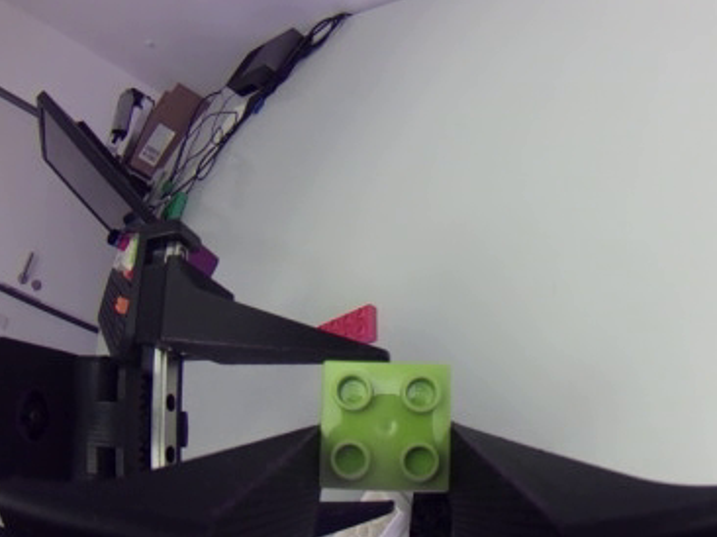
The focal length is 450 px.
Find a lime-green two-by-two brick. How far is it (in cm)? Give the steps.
Pixel: (388, 398)
Endpoints: (321, 424), (448, 428)
Span in pixels = √((448 - 321)² + (428 - 424)²) = 127 px
Real span ≈ 3.1 cm
Depth = focal length · real span / span in pixels = 450 · 3.1 / 127 = 11.0 cm
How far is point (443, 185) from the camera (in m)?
0.382
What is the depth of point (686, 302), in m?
0.216
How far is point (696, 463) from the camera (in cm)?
18.3
